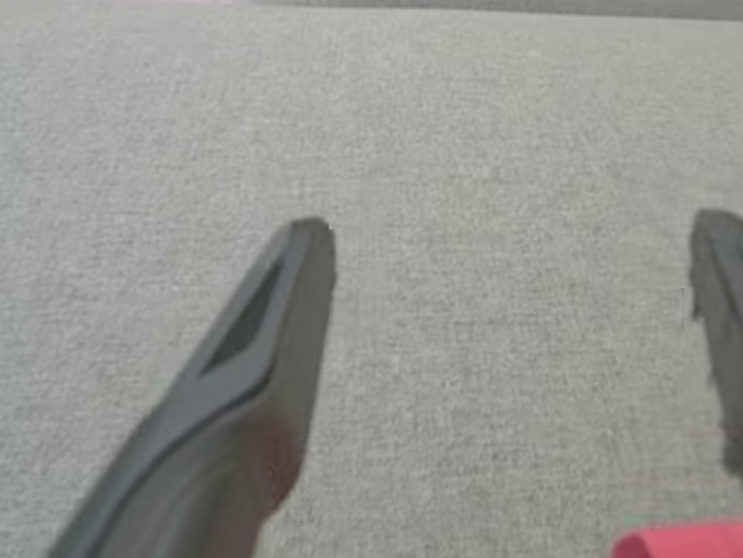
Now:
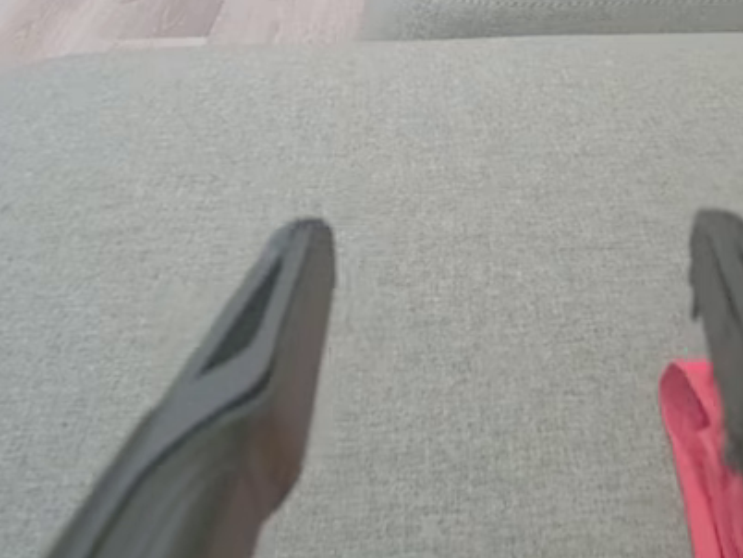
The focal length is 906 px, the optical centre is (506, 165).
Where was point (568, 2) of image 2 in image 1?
out of view
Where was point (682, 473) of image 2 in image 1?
out of view
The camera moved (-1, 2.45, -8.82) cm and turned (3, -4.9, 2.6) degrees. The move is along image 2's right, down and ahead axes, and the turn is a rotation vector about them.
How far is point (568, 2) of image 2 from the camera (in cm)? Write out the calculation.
In image 1: out of view, so can't triangulate
Depth: about 64.6 cm
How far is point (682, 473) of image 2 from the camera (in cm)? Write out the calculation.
In image 1: out of view, so can't triangulate
Depth: about 25.1 cm
